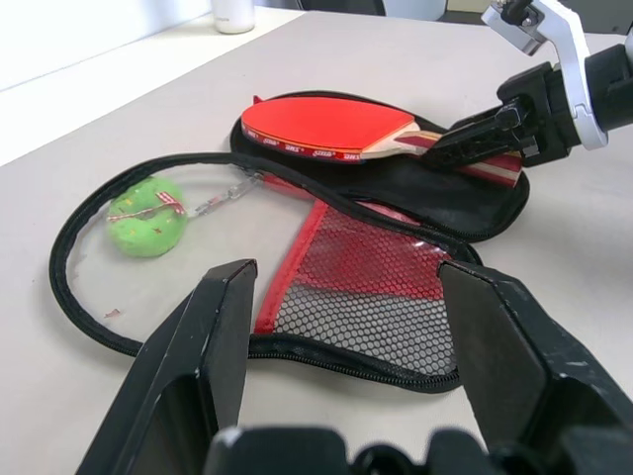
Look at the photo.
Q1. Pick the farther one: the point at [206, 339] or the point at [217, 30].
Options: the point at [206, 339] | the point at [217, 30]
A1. the point at [217, 30]

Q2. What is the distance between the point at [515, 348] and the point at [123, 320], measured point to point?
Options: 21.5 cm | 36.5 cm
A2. 21.5 cm

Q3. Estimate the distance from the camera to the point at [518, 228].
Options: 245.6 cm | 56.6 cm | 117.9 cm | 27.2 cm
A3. 27.2 cm

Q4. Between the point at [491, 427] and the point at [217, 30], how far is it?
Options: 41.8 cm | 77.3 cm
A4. 77.3 cm

